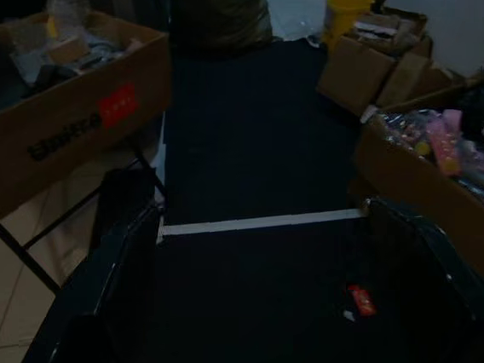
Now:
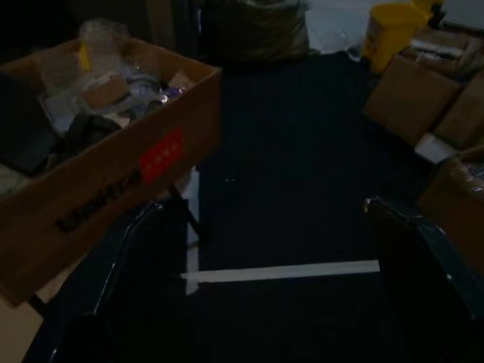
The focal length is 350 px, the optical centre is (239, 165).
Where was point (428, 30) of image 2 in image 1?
[370, 14]
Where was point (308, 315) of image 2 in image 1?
[258, 257]
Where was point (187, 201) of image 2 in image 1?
[154, 169]
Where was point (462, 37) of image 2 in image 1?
[394, 19]
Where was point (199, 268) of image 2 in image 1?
[165, 223]
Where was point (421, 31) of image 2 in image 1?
[363, 15]
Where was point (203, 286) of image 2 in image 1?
[167, 238]
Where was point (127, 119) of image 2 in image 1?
[86, 71]
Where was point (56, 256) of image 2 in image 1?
[28, 181]
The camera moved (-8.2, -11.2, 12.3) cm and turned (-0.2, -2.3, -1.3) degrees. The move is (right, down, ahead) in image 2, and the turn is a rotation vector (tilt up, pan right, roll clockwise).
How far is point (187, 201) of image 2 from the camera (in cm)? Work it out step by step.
Match in image 1: (154, 169)
Lens distortion: small
Corrected for the turn = (154, 169) rotated by (0.2, 2.3, 1.3) degrees = (169, 166)
Parallax in y = 166 - 201 = -35 px
Pixels from centre = 166 - 165 = 1 px
Depth = (focal length * move down - pixels from centre * move ahead) / parallax = (350 * (-11.2) - 1 * 12.3) / (-35) = (-3920 - 12.3) / (-35) = -3932.3 / (-35) = 112.4 cm
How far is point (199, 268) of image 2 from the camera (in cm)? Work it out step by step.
Match in image 1: (165, 223)
Lens distortion: small
Corrected for the turn = (165, 223) rotated by (0.2, 2.3, 1.3) degrees = (178, 220)
Parallax in y = 220 - 268 = -48 px
Pixels from centre = 220 - 165 = 55 px
Depth = (focal length * move down - pixels from centre * move ahead) / parallax = (350 * (-11.2) - 55 * 12.3) / (-48) = (-3920 - 676.5) / (-48) = -4596.5 / (-48) = 95.8 cm
